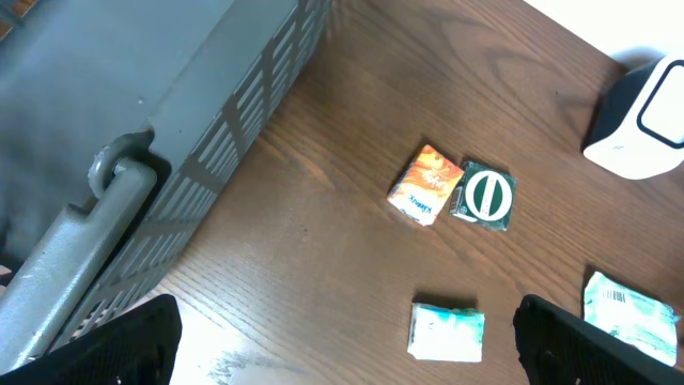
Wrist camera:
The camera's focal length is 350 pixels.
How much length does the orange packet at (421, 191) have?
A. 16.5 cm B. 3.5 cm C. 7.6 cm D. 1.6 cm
C
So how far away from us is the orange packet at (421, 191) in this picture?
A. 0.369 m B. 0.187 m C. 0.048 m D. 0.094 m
A
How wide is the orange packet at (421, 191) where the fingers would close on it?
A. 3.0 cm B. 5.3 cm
B
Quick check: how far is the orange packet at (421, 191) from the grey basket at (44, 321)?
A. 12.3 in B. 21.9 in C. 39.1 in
A
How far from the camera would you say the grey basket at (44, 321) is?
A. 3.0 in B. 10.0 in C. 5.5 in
C
